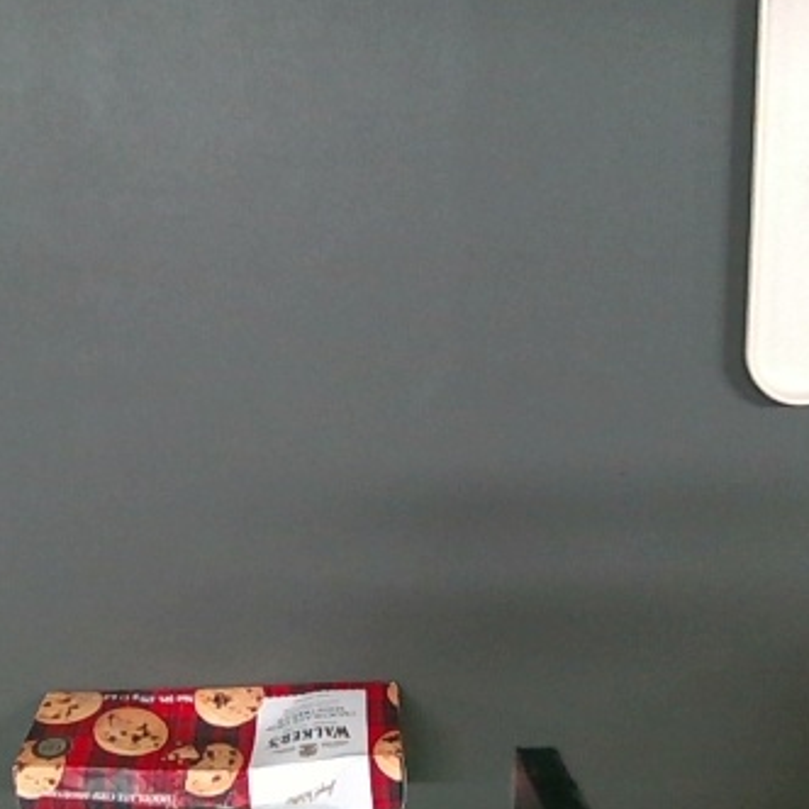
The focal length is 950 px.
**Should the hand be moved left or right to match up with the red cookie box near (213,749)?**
Left.

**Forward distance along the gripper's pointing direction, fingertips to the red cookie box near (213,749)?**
Approx. 39.9 cm.

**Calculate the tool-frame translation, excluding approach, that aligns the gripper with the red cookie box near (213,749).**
4.0 cm left / 20.3 cm down.

